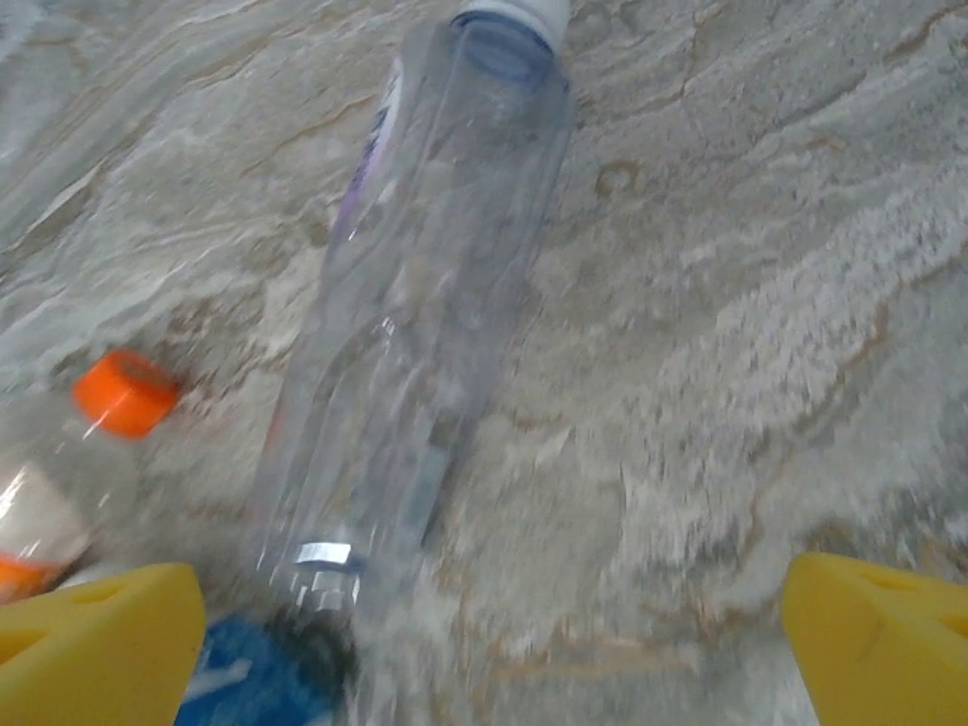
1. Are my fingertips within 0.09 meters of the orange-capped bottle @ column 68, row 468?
Nope
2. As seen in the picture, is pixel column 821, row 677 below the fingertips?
Yep
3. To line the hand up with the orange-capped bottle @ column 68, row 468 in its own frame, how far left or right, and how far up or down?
Left: 0.150 meters and down: 0.051 meters
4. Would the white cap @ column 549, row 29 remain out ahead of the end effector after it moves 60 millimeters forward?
Yep
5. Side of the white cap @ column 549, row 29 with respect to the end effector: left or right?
Right
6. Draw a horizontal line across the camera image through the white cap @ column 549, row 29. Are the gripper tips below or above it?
Below
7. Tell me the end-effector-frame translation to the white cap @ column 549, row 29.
Right: 0.017 meters, up: 0.087 meters and forward: 0.119 meters
